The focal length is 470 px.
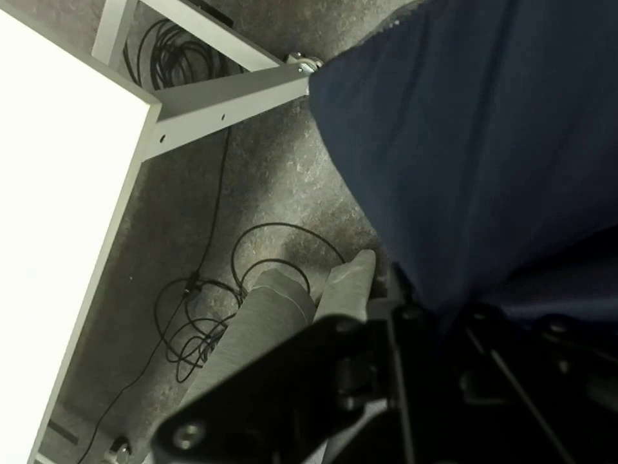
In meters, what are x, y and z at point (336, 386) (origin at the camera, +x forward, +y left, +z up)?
(0.121, -0.007, -0.040)

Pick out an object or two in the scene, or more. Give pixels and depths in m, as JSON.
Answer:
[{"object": "white tabletop", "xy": [22, 167], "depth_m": 0.464}]

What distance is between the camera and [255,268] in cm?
147.6

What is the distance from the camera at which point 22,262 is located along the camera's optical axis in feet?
1.691

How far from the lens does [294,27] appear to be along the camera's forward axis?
115.5 centimetres

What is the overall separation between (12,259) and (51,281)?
44mm

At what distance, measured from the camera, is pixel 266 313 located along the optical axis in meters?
1.159

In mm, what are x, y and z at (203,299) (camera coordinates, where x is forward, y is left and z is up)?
(1578, 350, -225)

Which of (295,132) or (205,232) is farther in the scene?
(205,232)

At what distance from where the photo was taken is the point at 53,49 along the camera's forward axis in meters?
0.410

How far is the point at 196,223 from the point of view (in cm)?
147.4

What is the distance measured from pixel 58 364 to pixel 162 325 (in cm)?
113.4

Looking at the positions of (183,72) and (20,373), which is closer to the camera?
(20,373)

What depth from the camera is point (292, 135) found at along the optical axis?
4.170 feet

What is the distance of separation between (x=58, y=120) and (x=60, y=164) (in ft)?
0.139

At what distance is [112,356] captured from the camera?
1.811 metres

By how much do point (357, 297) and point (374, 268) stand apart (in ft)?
0.569

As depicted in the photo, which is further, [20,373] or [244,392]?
[20,373]
